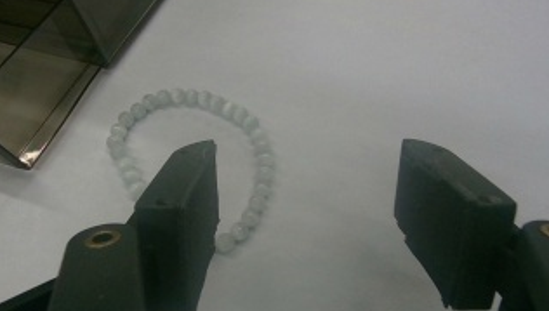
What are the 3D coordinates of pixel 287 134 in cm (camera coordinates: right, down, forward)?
(0.5, -0.8, 14.4)

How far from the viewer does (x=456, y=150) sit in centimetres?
13.7

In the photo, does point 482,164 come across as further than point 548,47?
No

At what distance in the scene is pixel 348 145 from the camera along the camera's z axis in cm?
14.0

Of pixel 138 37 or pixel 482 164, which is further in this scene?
pixel 138 37

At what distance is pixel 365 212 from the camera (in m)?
0.12

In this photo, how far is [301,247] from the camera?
0.12 metres

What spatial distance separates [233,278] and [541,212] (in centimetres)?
10.3

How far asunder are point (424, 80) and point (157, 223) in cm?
12.7

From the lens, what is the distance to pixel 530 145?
13.7 cm

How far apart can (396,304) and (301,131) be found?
0.226ft

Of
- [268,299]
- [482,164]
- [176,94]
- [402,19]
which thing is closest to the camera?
[268,299]

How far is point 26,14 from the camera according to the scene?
6.64 inches

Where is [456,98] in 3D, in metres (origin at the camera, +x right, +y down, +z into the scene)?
(0.072, -0.023, 0.150)

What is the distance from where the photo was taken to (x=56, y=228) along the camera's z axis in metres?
0.13

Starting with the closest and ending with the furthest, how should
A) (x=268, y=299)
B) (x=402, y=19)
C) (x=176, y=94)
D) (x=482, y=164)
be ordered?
(x=268, y=299) → (x=482, y=164) → (x=176, y=94) → (x=402, y=19)

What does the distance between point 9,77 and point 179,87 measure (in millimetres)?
58

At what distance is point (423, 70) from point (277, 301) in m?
0.11

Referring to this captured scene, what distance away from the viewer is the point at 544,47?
163 mm

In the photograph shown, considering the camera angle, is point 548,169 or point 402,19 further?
point 402,19

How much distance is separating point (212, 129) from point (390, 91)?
7.2cm

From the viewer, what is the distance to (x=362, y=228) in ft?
0.40

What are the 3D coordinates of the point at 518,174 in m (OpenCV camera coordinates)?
(0.086, 0.007, 0.131)
